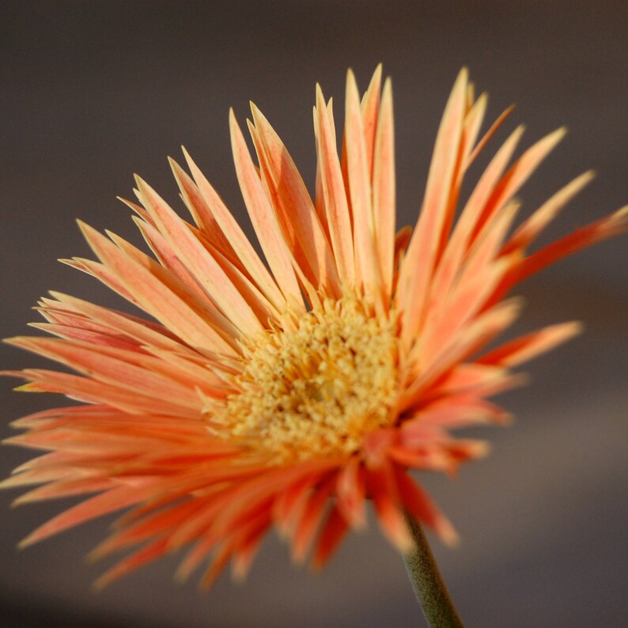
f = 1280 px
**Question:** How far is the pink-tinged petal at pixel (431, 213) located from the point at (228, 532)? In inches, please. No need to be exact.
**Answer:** approx. 2 in

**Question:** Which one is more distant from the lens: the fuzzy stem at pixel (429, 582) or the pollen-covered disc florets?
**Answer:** the pollen-covered disc florets

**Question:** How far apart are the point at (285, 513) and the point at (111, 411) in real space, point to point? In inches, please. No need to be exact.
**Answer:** approx. 2 in

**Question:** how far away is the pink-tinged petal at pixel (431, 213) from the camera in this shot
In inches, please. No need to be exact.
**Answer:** approx. 6 in

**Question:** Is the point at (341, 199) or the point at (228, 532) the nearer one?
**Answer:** the point at (228, 532)

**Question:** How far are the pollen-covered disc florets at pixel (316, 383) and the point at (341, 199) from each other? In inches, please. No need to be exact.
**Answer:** approx. 1 in

